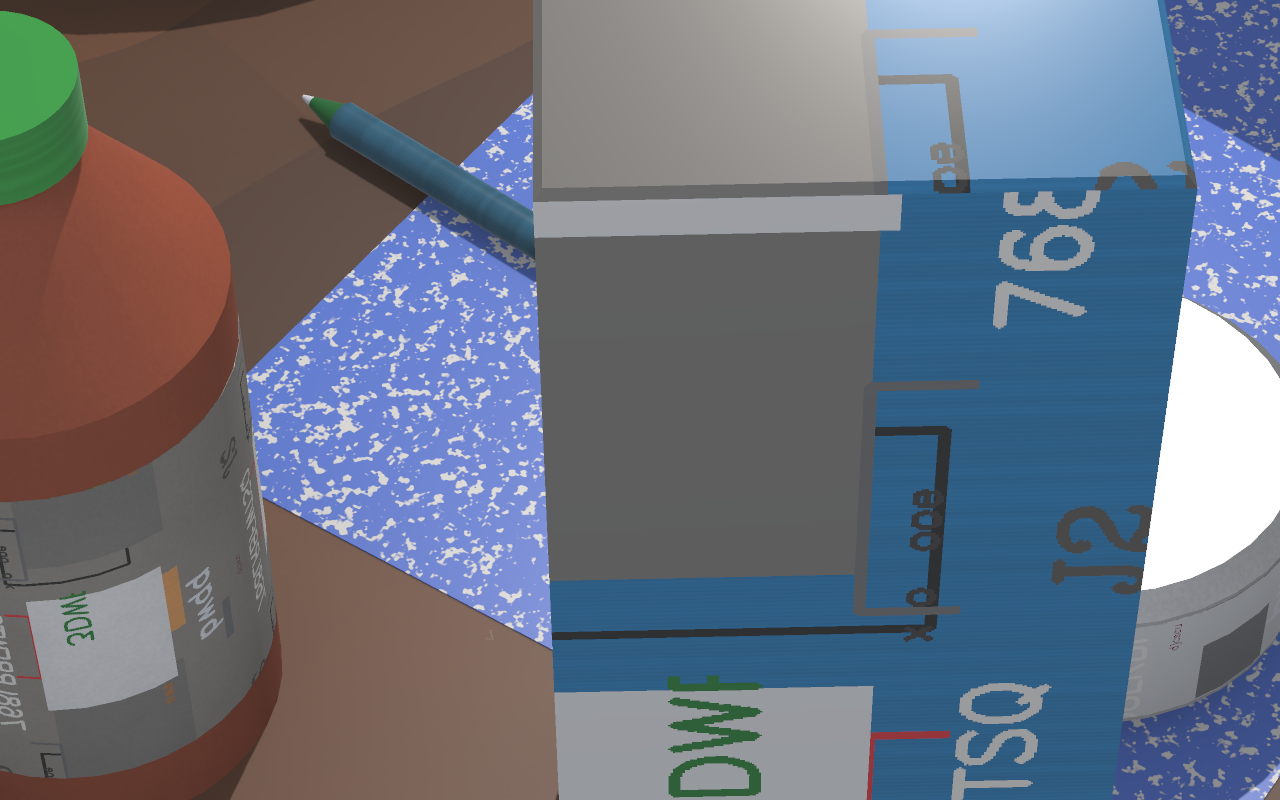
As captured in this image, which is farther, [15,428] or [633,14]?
[15,428]

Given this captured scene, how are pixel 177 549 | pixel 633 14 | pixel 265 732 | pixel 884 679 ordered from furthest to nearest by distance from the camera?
pixel 265 732
pixel 177 549
pixel 884 679
pixel 633 14

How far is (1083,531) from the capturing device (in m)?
0.335

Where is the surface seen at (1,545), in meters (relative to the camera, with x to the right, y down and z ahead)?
(-0.101, 0.023, 0.582)

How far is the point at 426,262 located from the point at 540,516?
7.1cm

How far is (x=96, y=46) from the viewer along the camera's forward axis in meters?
0.776

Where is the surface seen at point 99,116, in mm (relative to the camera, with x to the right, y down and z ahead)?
(-112, -59, 761)

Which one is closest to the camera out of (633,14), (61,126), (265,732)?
(633,14)

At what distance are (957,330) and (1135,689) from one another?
1.099 feet

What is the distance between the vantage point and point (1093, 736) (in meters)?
0.357

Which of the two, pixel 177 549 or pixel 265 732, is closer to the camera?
pixel 177 549

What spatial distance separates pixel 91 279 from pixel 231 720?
0.347ft

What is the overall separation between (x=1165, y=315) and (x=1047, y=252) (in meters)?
0.013

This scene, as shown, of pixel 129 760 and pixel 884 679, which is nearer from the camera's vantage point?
pixel 884 679

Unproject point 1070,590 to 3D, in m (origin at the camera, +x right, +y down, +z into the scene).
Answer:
(0.040, 0.018, 0.341)

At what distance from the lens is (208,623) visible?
616 mm

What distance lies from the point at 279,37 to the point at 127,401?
0.224m

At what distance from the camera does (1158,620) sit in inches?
24.67

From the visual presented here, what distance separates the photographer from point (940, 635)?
1.133 feet

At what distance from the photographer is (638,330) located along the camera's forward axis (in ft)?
1.031

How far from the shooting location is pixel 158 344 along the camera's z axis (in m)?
0.571

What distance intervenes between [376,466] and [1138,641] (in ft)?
0.501

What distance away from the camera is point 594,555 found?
0.336 m
